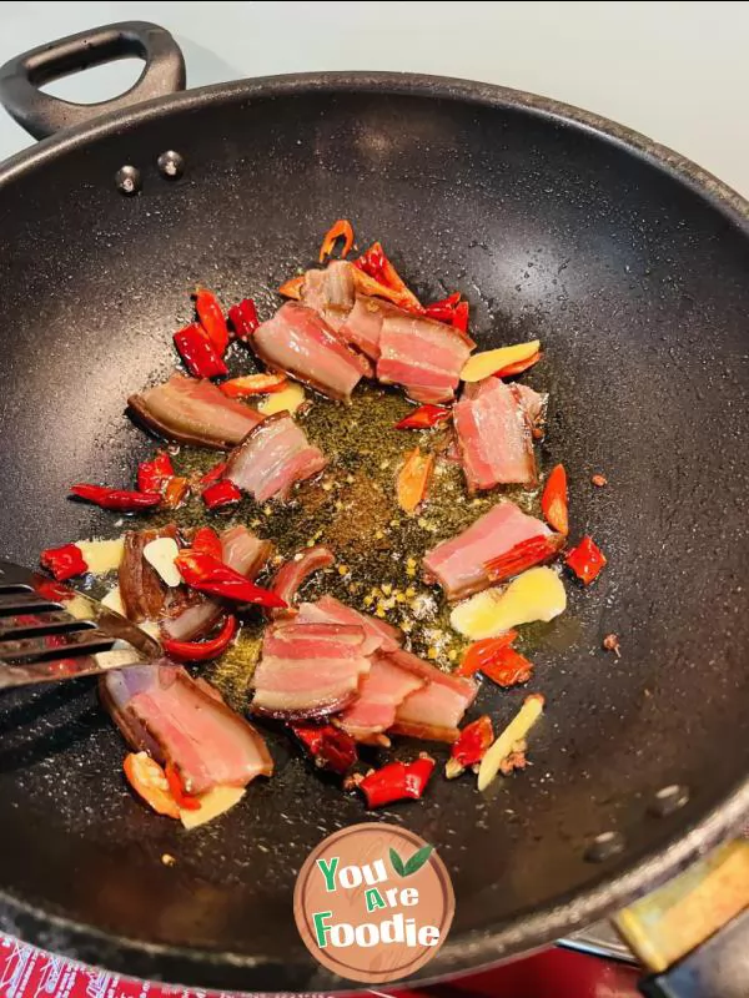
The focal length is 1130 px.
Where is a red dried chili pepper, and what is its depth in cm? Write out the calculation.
Location: (221, 580)
Edge pixels: (175, 559), (283, 606)
Size in the image = √((283 - 175)² + (606 - 559)²) = 118 px
Physical size ≈ 4.6 cm
Depth = focal length · physical size / size in the image = 1130 · 4.6 / 118 = 44.1 cm
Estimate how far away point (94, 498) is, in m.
0.48
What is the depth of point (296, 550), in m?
0.47
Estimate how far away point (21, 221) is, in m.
0.48
